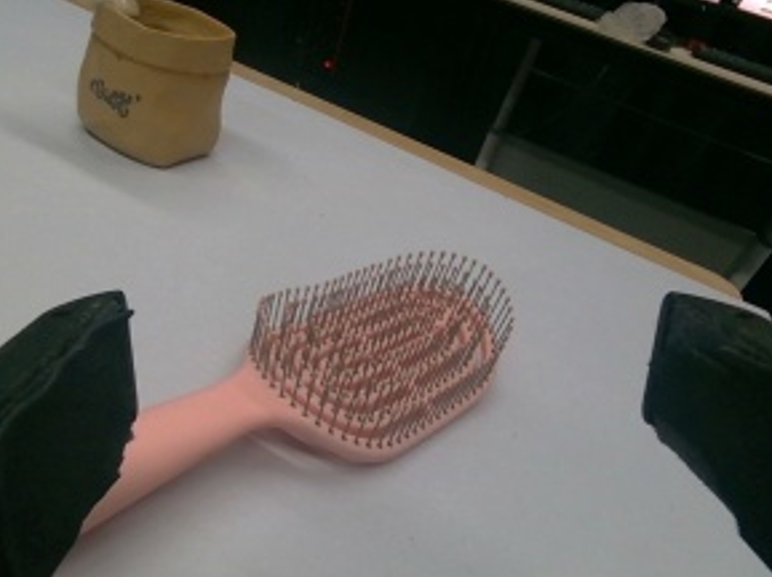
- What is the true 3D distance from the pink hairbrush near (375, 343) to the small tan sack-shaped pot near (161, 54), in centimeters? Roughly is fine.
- 19 centimetres
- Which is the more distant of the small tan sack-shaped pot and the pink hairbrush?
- the small tan sack-shaped pot
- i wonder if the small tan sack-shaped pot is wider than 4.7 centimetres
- yes
